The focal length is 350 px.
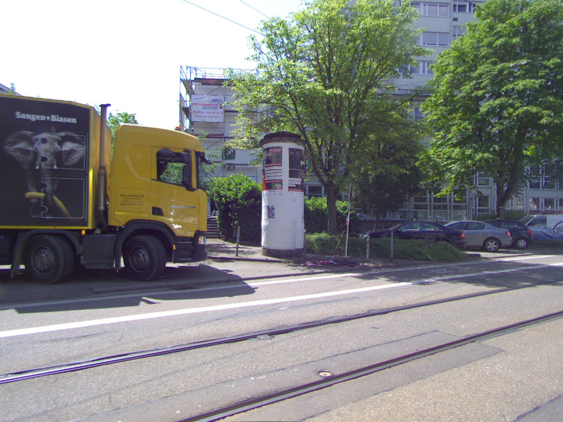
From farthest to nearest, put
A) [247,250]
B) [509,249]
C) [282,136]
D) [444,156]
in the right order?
[444,156] > [509,249] > [247,250] > [282,136]

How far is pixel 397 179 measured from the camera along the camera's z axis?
811 inches

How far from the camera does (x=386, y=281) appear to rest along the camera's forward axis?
8.02 meters

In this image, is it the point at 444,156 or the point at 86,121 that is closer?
the point at 86,121

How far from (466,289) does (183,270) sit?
6.39 metres

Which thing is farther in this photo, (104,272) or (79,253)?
(79,253)

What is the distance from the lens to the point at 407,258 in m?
12.5

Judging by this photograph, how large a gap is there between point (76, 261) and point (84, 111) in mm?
4182

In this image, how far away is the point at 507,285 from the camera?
7978 mm

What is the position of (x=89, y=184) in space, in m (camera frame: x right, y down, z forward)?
(-4.17, -0.56, 7.38)

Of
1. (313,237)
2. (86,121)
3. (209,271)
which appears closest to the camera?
(86,121)

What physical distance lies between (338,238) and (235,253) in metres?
4.34

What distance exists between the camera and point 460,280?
8079 millimetres

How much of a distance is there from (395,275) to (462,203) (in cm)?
2669

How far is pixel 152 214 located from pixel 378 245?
8784 mm

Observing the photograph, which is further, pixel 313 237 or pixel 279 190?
pixel 313 237

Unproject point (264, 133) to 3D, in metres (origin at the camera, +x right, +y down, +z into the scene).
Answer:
(-0.63, -2.66, 12.35)

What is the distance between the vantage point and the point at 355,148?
47.7 ft

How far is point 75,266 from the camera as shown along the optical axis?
8.96 m

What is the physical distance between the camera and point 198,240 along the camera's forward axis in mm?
8270

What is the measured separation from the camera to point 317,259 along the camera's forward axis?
36.6 feet

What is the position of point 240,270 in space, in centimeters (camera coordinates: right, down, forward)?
(-110, 152, 922)

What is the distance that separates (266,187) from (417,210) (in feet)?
75.2
